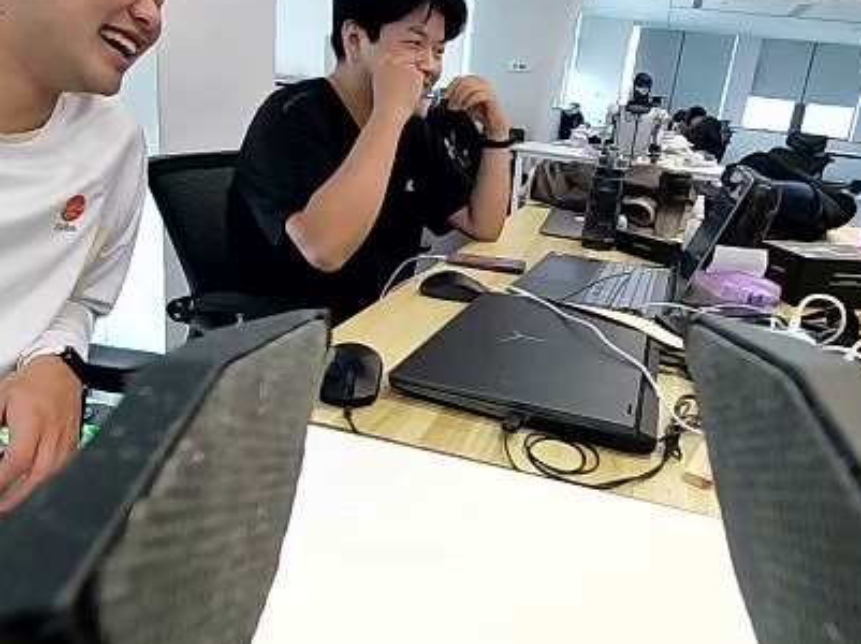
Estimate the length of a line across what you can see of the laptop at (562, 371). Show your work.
Real size ≈ 27.6 cm
Edges: (432, 337), (656, 397)
Size in pixels = sqrt((656 - 432)^2 + (397 - 337)^2) = 232 px
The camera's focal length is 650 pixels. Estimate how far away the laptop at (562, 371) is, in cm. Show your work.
Depth = focal length * real size / size in pixels = 650 * 27.6 / 232 = 77.3 cm
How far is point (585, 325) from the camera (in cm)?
88.8
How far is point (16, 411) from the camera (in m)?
0.63
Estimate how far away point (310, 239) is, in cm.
90.6
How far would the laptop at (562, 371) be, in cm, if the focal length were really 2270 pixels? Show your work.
Depth = focal length * real size / size in pixels = 2270 * 27.6 / 232 = 270.1 cm
